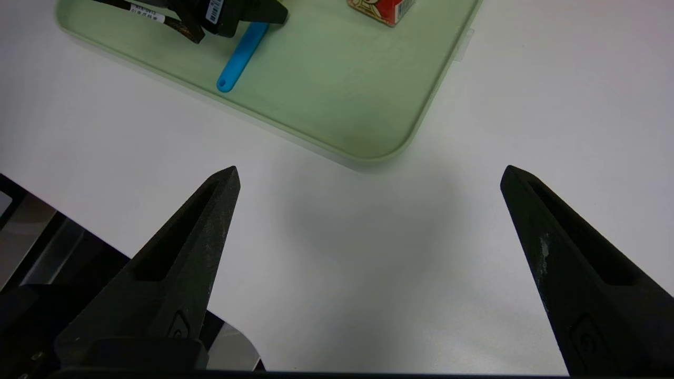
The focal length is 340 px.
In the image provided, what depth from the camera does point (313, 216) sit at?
251 mm

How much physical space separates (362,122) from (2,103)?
1.167ft

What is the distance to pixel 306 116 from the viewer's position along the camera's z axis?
270 mm

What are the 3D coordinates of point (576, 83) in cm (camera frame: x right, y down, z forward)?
(16.9, -7.8, 24.2)

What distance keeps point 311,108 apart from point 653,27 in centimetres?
25.4

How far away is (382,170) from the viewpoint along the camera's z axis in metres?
0.251

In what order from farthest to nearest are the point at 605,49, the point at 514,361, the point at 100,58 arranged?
the point at 100,58
the point at 605,49
the point at 514,361

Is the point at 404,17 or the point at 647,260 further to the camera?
the point at 404,17

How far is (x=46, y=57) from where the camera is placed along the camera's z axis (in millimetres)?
338

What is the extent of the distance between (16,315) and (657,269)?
460mm

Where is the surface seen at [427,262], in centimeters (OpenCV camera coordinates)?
(5.9, 4.8, 22.9)

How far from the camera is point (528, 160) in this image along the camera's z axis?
9.24 inches

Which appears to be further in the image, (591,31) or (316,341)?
(591,31)

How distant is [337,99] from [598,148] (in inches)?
7.36

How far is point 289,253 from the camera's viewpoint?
247 millimetres

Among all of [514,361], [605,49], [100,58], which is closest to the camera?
[514,361]

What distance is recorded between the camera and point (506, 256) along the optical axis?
222 mm

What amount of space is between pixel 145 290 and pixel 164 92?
281mm

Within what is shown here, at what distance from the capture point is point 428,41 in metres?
0.268

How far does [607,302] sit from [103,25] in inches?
16.95

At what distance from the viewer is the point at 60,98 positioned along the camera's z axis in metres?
0.321

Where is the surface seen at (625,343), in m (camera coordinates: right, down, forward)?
(0.051, 0.027, 0.061)
